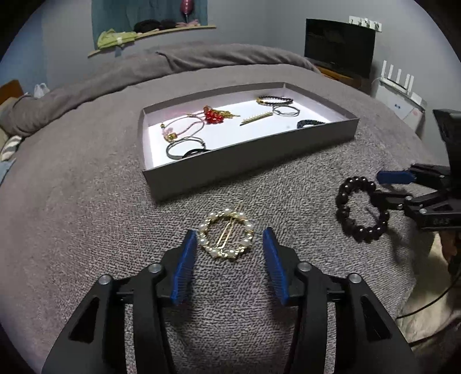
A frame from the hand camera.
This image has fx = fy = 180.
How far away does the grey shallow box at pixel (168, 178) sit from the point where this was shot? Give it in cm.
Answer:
13 cm
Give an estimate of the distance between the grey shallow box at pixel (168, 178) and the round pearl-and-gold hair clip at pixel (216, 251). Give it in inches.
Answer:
3 in
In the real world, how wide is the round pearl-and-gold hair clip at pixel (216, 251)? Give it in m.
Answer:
0.04 m
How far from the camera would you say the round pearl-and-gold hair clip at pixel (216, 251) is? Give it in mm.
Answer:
117 mm
